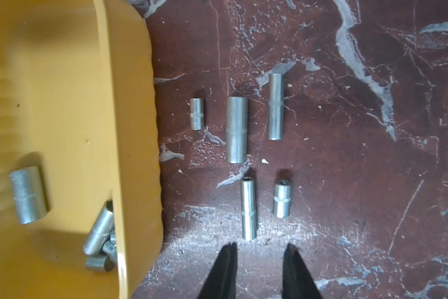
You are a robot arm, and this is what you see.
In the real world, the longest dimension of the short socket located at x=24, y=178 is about 5 cm.
